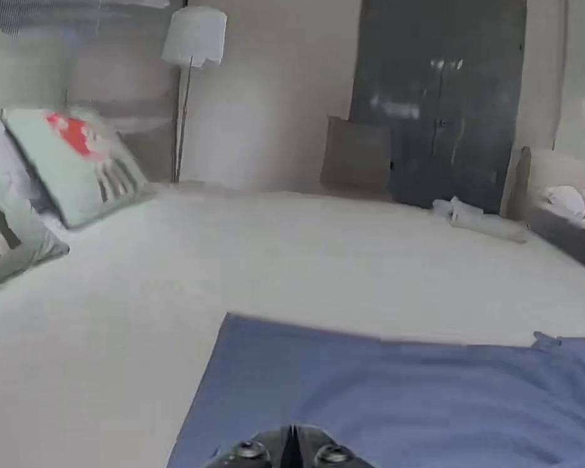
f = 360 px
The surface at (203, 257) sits 67.2 centimeters from the camera.
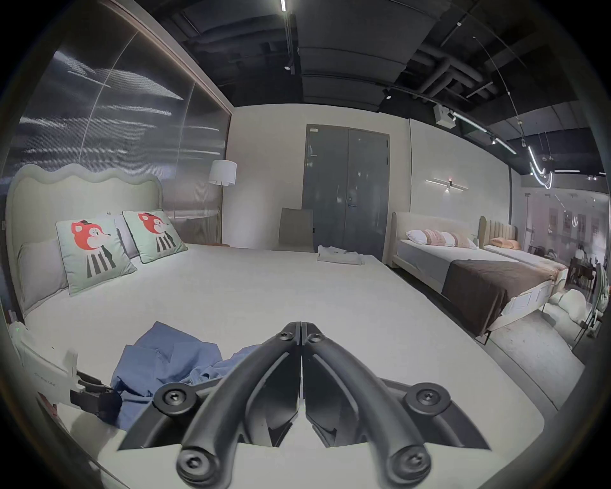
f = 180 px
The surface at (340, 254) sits 118.8 centimeters from the camera.
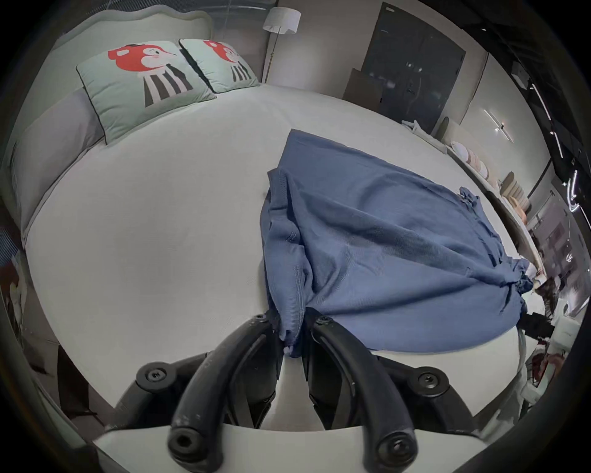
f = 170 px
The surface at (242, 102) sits 44.1 centimeters from the camera.
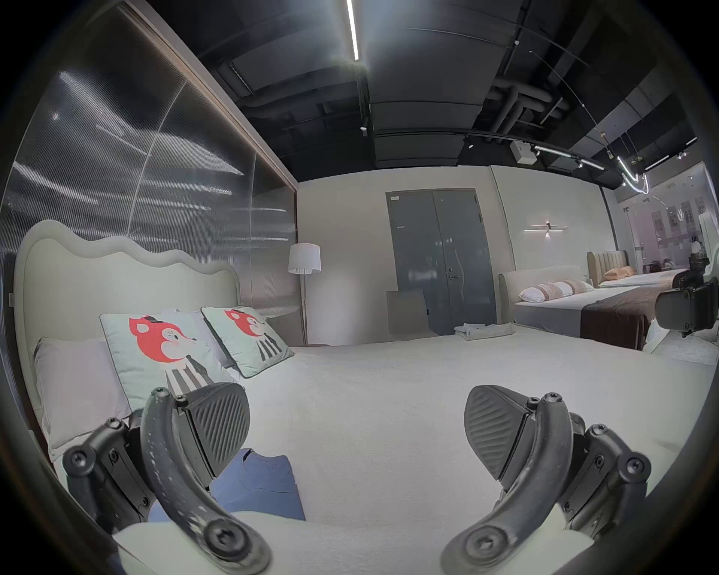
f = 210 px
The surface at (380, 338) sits 284.7 centimeters from the camera.
